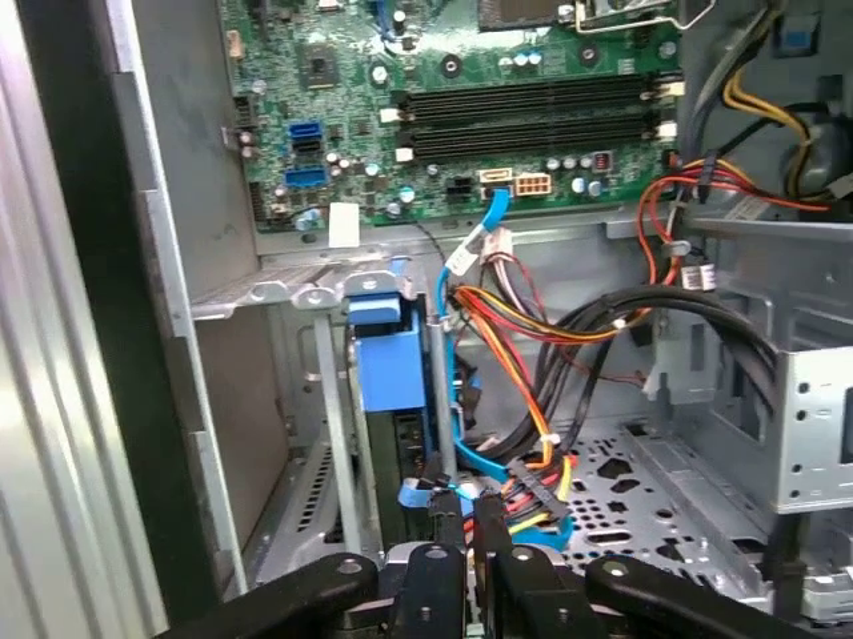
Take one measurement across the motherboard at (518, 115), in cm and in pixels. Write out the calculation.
Actual span ~ 23.9 cm
Edges: (236, 115), (673, 115)
Span in pixels = 673 - 236 = 437 px
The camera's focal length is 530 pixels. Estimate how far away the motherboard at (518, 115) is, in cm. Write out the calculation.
Distance = focal length * actual span / span in pixels = 530 * 23.9 / 437 = 29.0 cm
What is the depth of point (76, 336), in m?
0.16
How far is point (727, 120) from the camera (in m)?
0.31
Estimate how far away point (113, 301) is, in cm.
15.9
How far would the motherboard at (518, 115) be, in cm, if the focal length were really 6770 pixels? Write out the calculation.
Distance = focal length * actual span / span in pixels = 6770 * 23.9 / 437 = 370.3 cm
